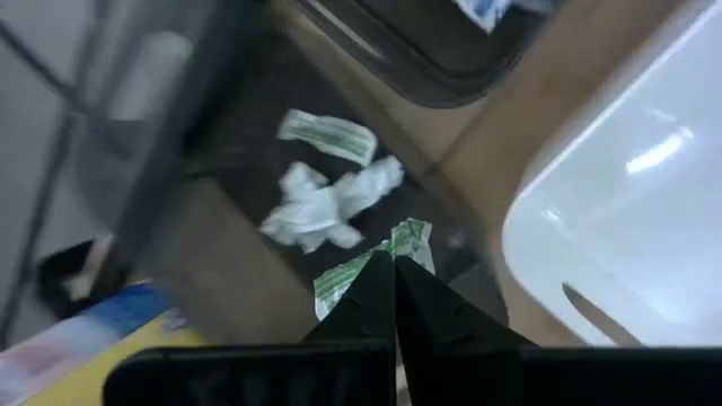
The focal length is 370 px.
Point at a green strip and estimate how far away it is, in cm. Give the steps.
Pixel: (328, 138)
Edge pixels: (322, 152), (335, 117)
Size in the image = √((335 - 322)² + (152 - 117)²) = 37 px
Actual size ≈ 2.2 cm
Distance from the camera = focal length × actual size / size in the image = 370 × 2.2 / 37 = 22.0 cm
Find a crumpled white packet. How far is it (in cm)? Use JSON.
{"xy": [327, 208], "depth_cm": 22.9}
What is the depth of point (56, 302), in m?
0.333
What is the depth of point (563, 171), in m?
0.184
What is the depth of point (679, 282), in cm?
18.0
